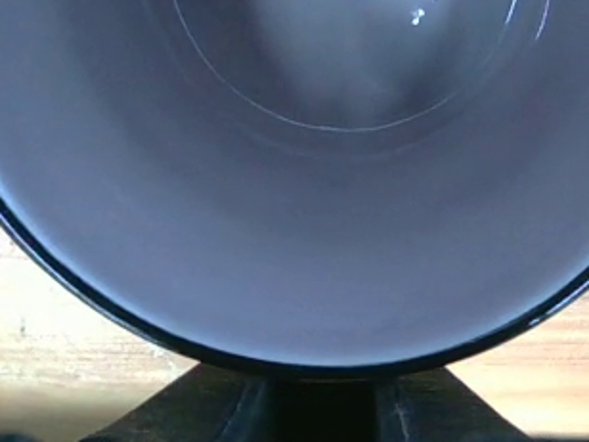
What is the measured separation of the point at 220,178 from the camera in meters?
0.120

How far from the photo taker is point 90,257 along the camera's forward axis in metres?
0.091

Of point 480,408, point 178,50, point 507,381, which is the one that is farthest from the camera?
point 507,381

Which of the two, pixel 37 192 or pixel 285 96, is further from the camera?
pixel 285 96

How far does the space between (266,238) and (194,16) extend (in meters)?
0.052

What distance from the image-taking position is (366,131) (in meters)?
0.146

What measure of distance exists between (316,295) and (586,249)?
3.5 centimetres

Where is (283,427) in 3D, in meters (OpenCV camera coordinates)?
(-0.001, 0.028, 0.103)

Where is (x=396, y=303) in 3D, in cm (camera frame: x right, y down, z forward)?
(1.3, 1.1, 9.6)

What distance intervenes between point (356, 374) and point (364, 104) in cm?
7.1

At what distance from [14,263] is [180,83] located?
3.98 inches

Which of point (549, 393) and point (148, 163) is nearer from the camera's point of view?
point (148, 163)

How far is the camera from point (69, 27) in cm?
10.6

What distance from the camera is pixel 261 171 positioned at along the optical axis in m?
0.127

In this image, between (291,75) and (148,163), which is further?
(291,75)

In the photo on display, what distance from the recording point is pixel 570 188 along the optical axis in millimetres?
93

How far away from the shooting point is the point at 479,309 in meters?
0.090

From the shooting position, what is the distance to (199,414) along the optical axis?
87mm

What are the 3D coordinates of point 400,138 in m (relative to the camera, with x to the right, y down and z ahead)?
(0.020, -0.016, 0.139)

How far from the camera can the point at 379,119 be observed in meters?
0.147

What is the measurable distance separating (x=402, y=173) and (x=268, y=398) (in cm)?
4.9

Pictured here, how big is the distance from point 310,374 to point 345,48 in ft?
0.256

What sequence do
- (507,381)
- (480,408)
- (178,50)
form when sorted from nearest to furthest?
(480,408)
(178,50)
(507,381)
